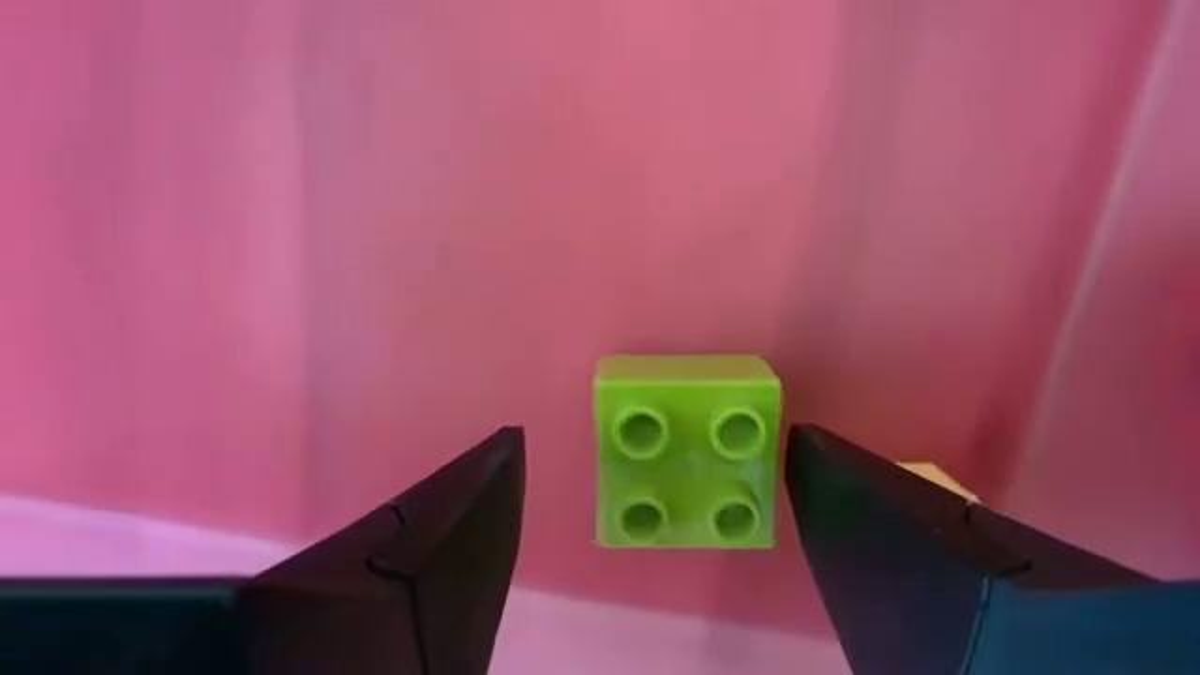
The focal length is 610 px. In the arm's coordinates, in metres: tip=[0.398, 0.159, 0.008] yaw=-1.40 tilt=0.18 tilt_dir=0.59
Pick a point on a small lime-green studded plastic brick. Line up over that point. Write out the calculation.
Small lime-green studded plastic brick: at (689, 409)
Spot straight below the gripper: (661, 448)
Gap right in the picture ≈ 0.004 m
Gap up in the picture ≈ 0.007 m
Picture right, in the arm's axes = (cos(yaw), sin(yaw)) = (cos(-1.40), sin(-1.40)) = (0.170, -0.985)
Picture up, in the arm's axes = (-sin(yaw), cos(yaw)) = (0.985, 0.170)
Move = gap right · picture right + gap up · picture up = 0.004 · (0.170, -0.985) + 0.007 · (0.985, 0.170) = (0.008, -0.003) m
New position = tip + move = (0.398, 0.159) + (0.008, -0.003) = (0.406, 0.156) m
Distance to move = √(0.008² + (-0.003)²) = 0.009 m
Lined up before moving (within 0.02 m)? 0.009 < 0.02, so yes
